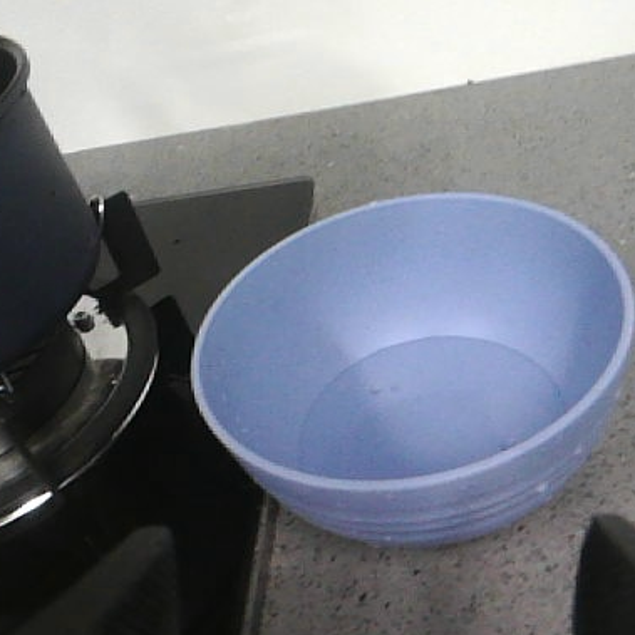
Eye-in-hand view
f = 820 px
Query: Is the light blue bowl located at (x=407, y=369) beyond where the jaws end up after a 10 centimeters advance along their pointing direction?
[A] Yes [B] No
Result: A
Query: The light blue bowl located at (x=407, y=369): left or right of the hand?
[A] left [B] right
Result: B
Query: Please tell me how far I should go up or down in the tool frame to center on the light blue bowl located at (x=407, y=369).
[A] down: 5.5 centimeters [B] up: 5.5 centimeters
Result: A
